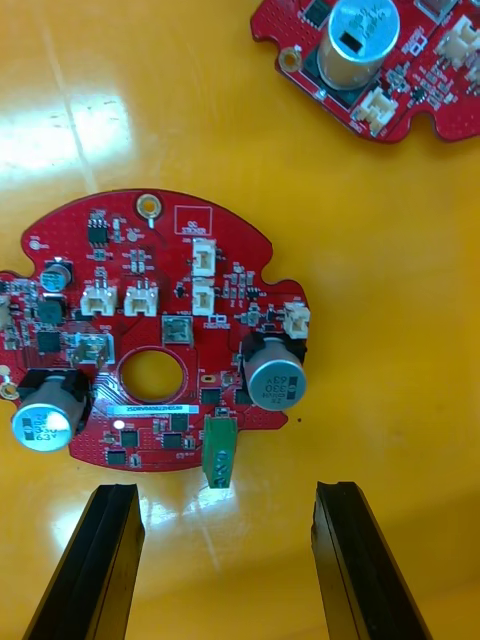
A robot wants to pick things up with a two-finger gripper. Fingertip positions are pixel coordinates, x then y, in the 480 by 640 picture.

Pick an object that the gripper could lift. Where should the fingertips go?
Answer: [[168, 441], [264, 448]]

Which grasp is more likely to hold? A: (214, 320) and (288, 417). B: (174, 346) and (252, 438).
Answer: A

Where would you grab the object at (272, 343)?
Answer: [[267, 431], [285, 253]]

